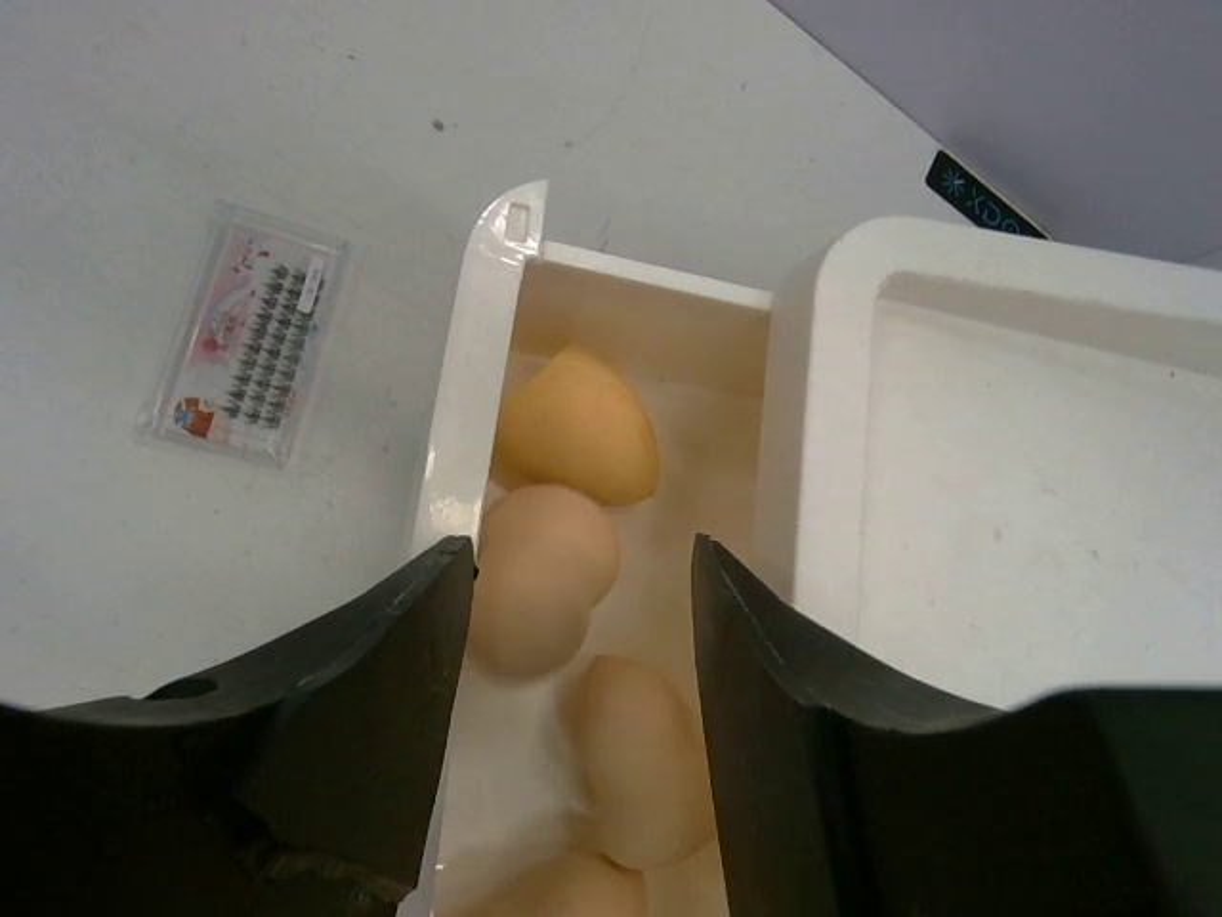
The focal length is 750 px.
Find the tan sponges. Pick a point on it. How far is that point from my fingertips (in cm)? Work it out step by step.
Where the fingertips would meet: pixel (579, 553), depth: about 14.9 cm
Tan sponges: pixel (575, 430), depth: about 19.6 cm
Ahead = object depth - fingertip depth = 19.6 - 14.9 = 4.7 cm
Right of the fingertips: about -0.3 cm
Down from the fingertips: about -2.7 cm
Distance = sqrt(ahead^2 + right^2 + down^2) = sqrt(4.7^2 + (-0.3)^2 + (-2.7)^2) = 5.4 cm
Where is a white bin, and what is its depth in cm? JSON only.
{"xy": [993, 480], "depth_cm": 18.6}
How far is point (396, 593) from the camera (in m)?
0.109
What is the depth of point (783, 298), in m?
0.181
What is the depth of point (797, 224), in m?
0.473
